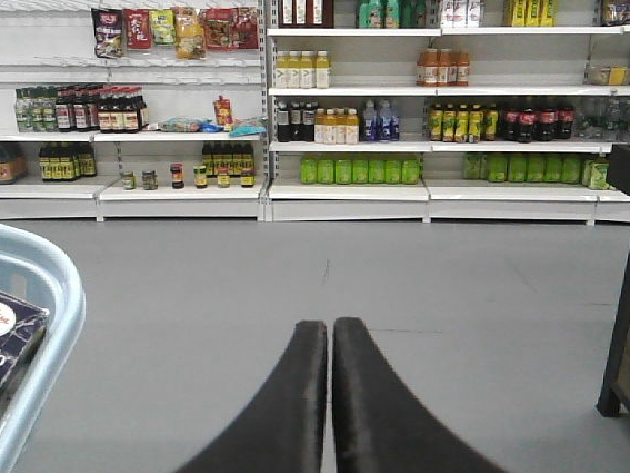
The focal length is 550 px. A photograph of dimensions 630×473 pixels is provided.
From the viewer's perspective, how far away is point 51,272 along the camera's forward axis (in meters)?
0.321

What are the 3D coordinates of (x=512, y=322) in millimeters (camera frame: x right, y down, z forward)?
(726, 315, 2023)

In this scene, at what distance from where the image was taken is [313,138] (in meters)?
3.057

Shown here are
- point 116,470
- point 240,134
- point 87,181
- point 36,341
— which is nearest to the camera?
point 36,341

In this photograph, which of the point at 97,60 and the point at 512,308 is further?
the point at 97,60

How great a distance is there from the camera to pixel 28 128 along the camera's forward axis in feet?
10.207

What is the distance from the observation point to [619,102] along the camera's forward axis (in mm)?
2963

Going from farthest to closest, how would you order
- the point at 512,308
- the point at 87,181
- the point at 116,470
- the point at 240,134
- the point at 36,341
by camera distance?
the point at 87,181, the point at 240,134, the point at 512,308, the point at 116,470, the point at 36,341

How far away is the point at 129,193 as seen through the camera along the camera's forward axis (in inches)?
121.83

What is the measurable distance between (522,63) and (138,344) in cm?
250.5

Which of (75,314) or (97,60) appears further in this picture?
(97,60)

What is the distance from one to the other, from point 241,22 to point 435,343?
2.098 meters

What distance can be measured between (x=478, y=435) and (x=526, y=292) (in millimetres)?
929

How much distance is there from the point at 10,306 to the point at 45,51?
11.175 feet

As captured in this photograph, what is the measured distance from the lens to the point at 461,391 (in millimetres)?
1656

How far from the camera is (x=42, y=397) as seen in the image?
0.275 m

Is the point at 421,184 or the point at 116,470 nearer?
the point at 116,470

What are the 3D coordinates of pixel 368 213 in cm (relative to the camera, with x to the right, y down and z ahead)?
(29.2, -12.9, 301.8)

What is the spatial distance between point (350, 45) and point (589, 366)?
209.1cm

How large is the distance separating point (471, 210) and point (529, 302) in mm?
913

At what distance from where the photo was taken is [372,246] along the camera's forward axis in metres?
2.714

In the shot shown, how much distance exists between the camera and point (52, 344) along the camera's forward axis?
0.281 meters

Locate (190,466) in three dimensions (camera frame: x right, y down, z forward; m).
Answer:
(-0.015, 0.027, 0.066)
